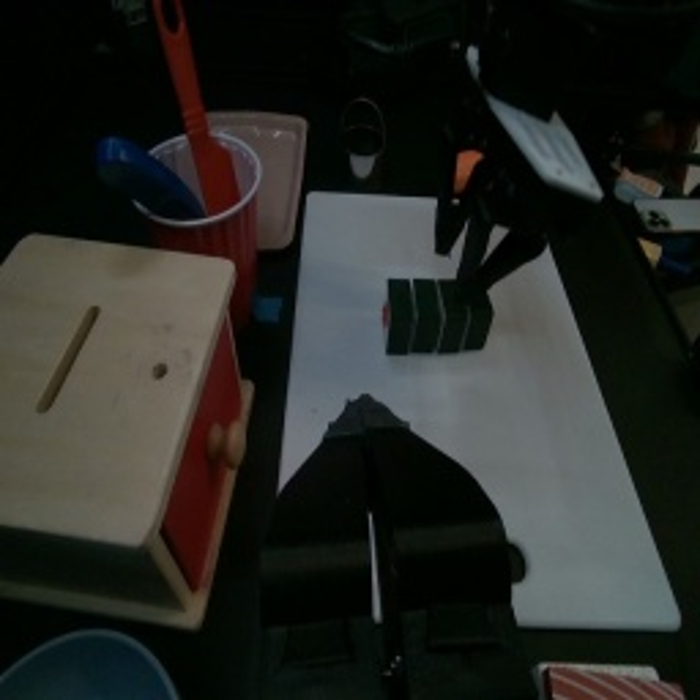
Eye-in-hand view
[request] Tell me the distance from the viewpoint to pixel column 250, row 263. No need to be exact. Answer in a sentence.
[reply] From the viewpoint of this photo, pixel column 250, row 263 is 36 cm away.
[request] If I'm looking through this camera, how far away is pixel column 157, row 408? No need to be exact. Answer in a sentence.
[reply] The picture puts pixel column 157, row 408 at a depth of 22 cm.
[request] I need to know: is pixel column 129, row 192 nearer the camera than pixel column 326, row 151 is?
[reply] yes
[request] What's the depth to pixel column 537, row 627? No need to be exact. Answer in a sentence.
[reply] From the lens, pixel column 537, row 627 is about 28 cm away.
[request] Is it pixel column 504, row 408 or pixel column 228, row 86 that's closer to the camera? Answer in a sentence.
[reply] Between pixel column 504, row 408 and pixel column 228, row 86, the one more in the foreground is pixel column 504, row 408.
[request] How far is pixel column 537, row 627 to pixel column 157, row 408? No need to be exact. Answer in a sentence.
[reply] The distance separating pixel column 537, row 627 and pixel column 157, row 408 is roughly 26 cm.
